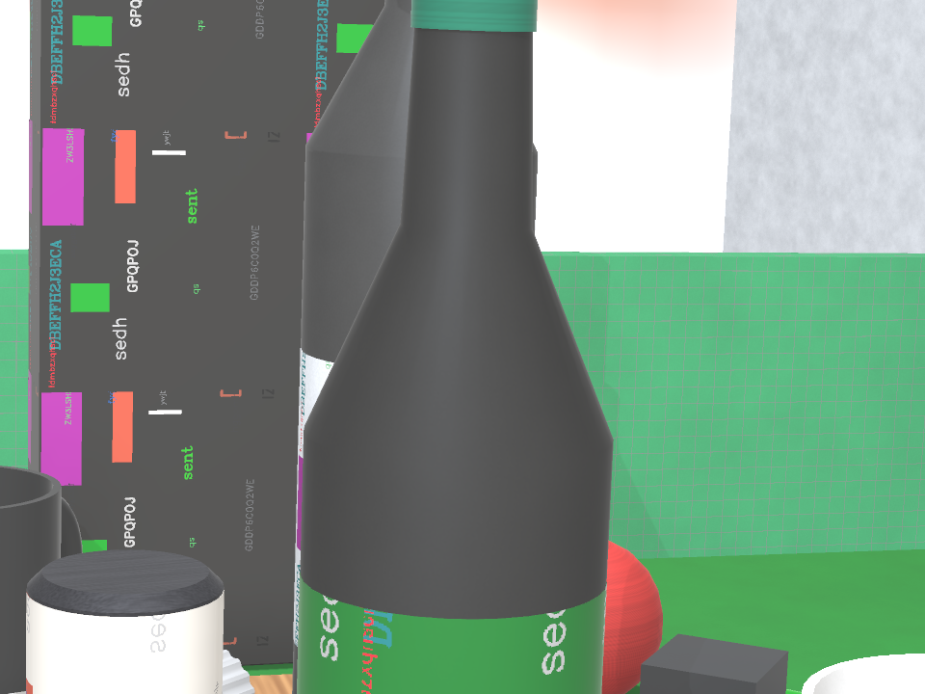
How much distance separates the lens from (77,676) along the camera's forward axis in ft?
1.871

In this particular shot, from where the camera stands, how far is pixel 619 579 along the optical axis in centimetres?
88.0

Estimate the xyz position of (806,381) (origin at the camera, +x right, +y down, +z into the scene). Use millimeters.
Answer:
(209, 21, 1320)

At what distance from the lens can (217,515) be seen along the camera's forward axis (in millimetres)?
930

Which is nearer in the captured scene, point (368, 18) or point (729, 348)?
point (368, 18)

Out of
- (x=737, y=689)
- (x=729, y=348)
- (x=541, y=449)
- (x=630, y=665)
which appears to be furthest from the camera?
(x=729, y=348)

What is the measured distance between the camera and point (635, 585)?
883 millimetres

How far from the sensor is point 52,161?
34.89 inches

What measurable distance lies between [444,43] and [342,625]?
138mm

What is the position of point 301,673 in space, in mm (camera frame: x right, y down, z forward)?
(-39, 80, 533)

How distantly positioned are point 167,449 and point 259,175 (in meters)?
0.122

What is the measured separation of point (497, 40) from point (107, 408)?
444 millimetres

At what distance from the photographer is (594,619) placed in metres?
0.525

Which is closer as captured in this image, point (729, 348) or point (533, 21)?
point (533, 21)

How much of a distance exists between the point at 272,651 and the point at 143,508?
8.7cm

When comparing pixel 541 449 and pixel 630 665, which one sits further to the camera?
pixel 630 665

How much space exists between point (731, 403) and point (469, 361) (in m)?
0.823

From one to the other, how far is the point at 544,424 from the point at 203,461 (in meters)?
0.439

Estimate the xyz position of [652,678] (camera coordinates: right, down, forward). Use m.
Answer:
(0.072, 0.125, 0.820)

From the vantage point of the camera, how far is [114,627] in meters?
0.567

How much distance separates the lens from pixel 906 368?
1.335 m

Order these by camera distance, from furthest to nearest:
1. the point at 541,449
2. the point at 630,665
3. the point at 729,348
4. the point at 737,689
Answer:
the point at 729,348, the point at 630,665, the point at 737,689, the point at 541,449

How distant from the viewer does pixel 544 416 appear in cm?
50.6
